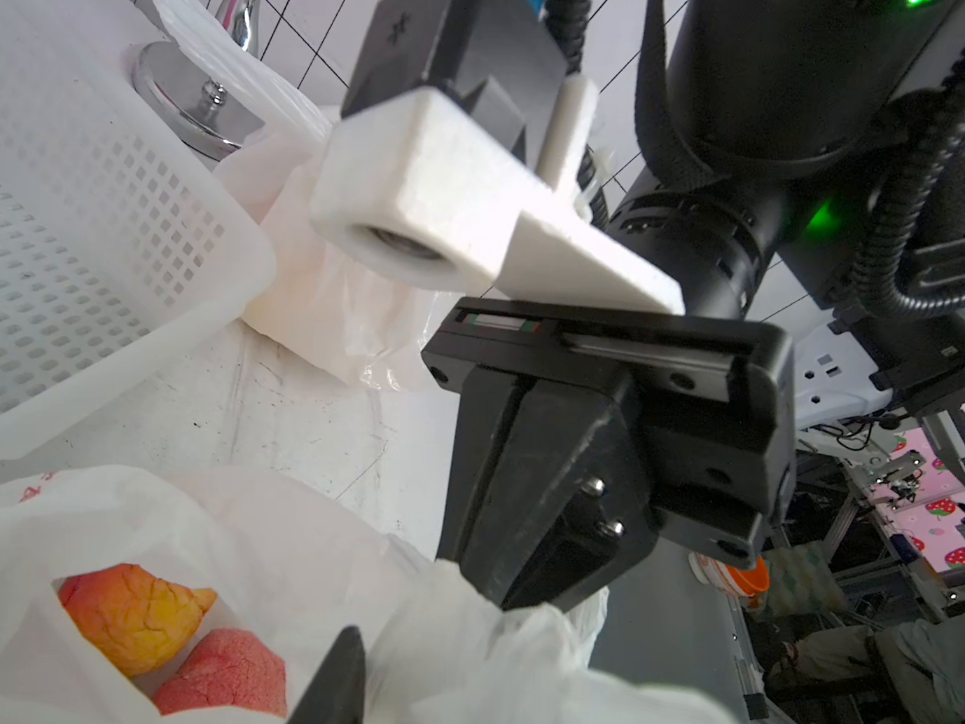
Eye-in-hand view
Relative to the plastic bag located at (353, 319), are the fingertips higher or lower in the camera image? Lower.
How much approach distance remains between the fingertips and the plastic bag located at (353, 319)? 28.4cm.
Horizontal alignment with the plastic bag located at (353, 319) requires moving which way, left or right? Left.
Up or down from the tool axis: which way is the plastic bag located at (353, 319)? Down.
